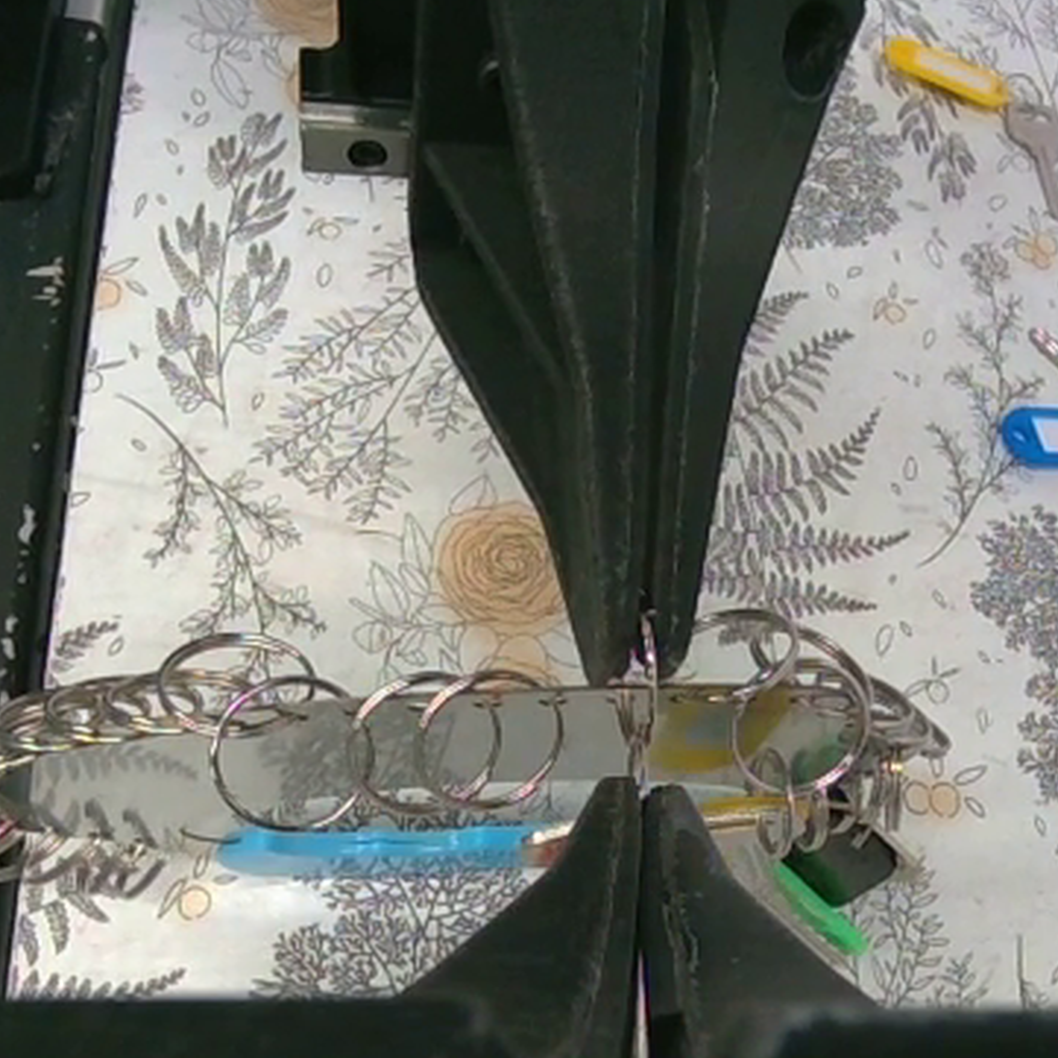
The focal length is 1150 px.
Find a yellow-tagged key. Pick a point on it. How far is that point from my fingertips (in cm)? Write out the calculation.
Where the fingertips would meet: pixel (644, 813), depth ≈ 14.9 cm
Yellow-tagged key: pixel (980, 86), depth ≈ 41.3 cm
Ahead = object depth − fingertip depth = 41.3 − 14.9 = 26.4 cm
Right of the fingertips ≈ 12.1 cm
Down from the fingertips ≈ -23.0 cm
Distance = √(ahead² + right² + down²) = √(26.4² + 12.1² + (-23.0)²) = 37.0 cm
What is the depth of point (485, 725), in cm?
17.0
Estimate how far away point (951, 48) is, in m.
0.42
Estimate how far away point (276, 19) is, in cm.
36.5
